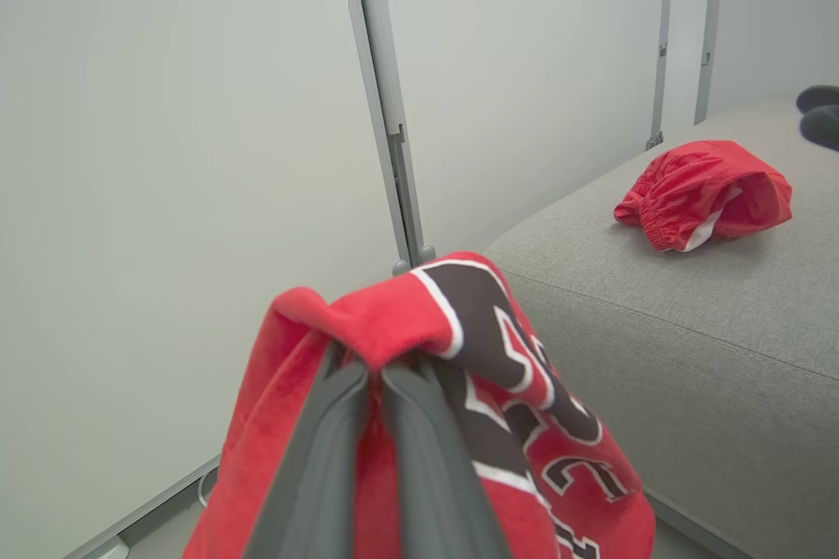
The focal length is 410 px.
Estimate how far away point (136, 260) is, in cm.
56.1
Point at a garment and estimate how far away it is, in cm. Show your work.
Position in the image: (709, 193)
Opposite edges: (615, 217), (778, 172)
Size in the image = √((778 - 615)² + (217 - 172)²) = 169 px
Actual size ≈ 16.8 cm
Distance from the camera = focal length · actual size / size in the image = 410 · 16.8 / 169 = 40.8 cm
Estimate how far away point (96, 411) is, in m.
0.579
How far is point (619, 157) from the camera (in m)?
1.288
